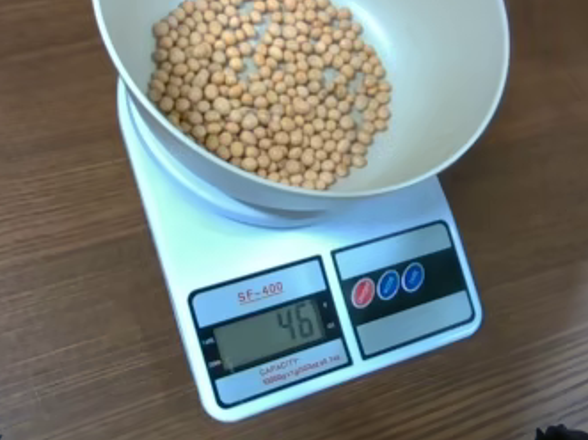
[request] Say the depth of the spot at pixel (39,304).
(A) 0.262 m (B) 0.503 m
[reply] (A)
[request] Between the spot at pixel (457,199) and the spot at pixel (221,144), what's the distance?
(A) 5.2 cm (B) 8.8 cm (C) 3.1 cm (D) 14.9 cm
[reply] (D)
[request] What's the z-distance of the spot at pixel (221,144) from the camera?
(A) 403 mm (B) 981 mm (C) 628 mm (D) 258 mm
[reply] (D)
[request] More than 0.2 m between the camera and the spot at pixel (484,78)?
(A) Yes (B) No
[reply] (A)
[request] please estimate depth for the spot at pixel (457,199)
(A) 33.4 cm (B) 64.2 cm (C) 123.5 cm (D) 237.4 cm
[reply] (A)
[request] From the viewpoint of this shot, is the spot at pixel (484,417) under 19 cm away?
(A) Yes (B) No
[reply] (B)
